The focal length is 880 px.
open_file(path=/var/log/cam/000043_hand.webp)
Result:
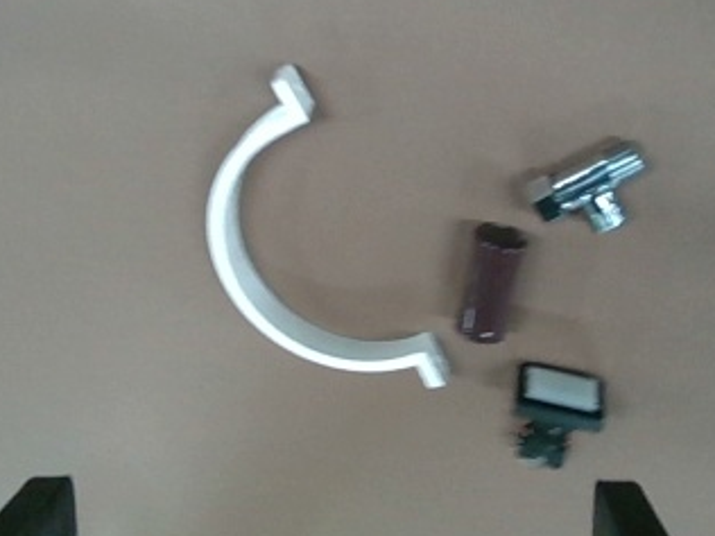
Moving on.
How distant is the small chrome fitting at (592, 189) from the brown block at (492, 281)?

74 mm.

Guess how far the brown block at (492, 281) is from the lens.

475 mm.

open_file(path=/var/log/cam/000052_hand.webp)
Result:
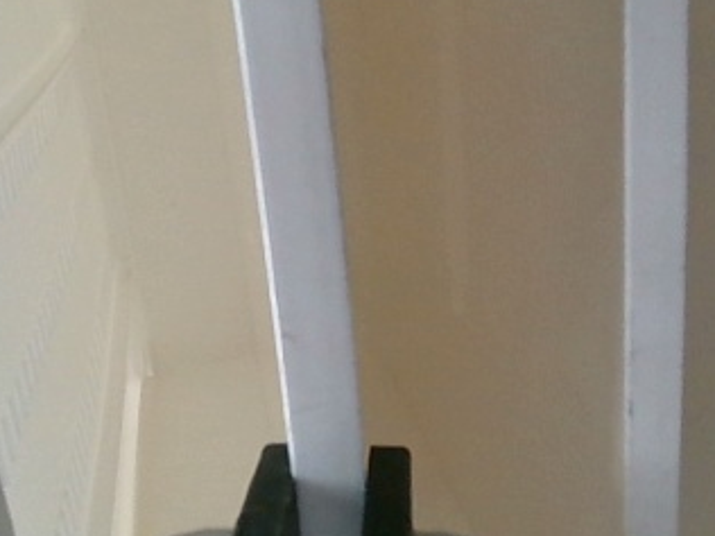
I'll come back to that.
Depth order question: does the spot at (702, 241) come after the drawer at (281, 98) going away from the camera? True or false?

True.

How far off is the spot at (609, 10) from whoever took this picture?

156 mm.

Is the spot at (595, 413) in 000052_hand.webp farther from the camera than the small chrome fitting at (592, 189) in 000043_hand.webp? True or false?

False.

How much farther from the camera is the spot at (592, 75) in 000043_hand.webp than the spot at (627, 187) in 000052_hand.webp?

276 mm.

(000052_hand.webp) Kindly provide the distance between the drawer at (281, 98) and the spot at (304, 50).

8 mm.

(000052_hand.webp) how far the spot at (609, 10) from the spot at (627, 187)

33 mm.

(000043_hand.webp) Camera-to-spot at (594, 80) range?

436 mm.

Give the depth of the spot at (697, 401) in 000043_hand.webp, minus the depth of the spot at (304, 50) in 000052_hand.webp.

387 mm.

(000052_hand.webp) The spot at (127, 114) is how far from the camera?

500 mm.

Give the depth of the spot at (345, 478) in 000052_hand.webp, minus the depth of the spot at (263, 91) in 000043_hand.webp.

-324 mm.

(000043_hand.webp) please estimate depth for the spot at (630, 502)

142 mm.

